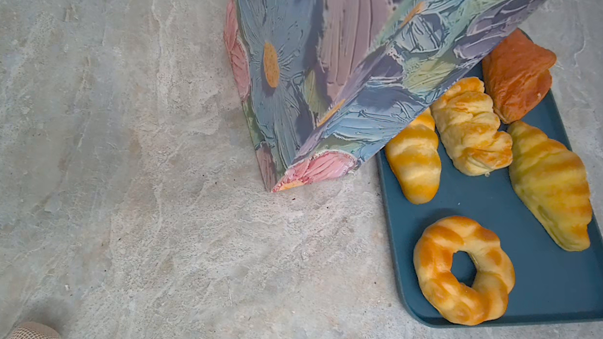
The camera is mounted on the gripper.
Question: Can you estimate how wide the braided pastry located at column 468, row 305 actually is? Round it. Say it as you would aloud.
Answer: Ten centimetres.

Question: Which has the larger distance to the camera, the blue tray or the braided pastry located at column 468, row 305?
Answer: The blue tray.

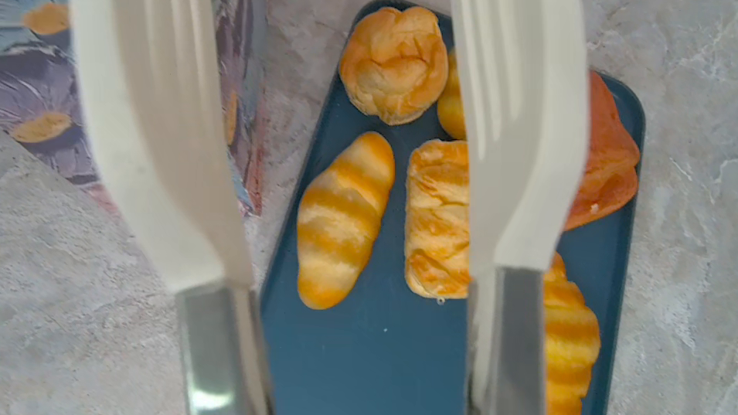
Question: Can you estimate how wide the croissant located at column 347, row 197 actually is? Round it. Say it as you would aloud.
Answer: Six centimetres.

